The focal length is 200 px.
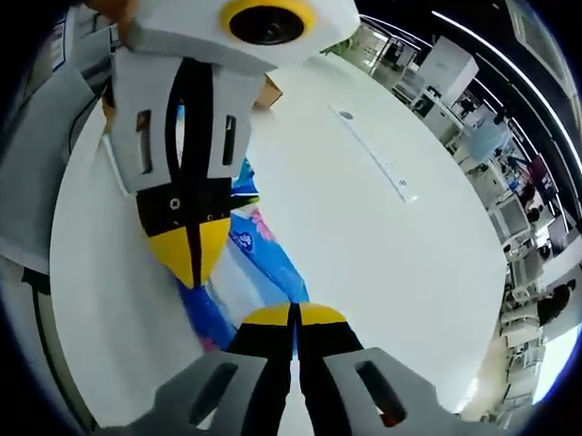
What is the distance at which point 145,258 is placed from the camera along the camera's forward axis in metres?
0.158

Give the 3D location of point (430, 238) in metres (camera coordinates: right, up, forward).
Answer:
(0.257, -0.038, 0.297)

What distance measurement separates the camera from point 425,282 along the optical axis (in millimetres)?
245

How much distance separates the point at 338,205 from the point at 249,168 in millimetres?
129

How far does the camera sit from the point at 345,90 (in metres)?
0.532

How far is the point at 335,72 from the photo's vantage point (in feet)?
2.093

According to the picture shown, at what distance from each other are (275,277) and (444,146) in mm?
3155

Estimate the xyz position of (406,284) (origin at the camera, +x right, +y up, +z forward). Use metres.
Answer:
(0.162, -0.095, 0.233)

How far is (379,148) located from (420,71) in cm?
536.9

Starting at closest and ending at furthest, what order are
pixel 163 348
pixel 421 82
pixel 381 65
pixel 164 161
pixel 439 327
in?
pixel 164 161 → pixel 163 348 → pixel 439 327 → pixel 421 82 → pixel 381 65

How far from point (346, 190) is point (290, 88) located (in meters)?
0.323

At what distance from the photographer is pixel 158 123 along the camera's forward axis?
0.060m

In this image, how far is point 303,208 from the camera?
0.801 ft

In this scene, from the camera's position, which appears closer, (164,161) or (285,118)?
(164,161)

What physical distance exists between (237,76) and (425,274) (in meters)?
0.337

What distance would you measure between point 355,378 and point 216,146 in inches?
4.32

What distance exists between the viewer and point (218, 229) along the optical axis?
105 millimetres

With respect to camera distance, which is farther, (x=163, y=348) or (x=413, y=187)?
(x=413, y=187)

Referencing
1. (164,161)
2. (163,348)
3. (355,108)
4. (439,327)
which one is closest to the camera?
(164,161)

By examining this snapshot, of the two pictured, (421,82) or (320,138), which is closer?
(320,138)

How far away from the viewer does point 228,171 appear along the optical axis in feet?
0.327

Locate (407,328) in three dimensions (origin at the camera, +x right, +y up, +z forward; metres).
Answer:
(0.155, -0.149, 0.199)

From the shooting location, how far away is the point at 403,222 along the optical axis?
0.953 feet
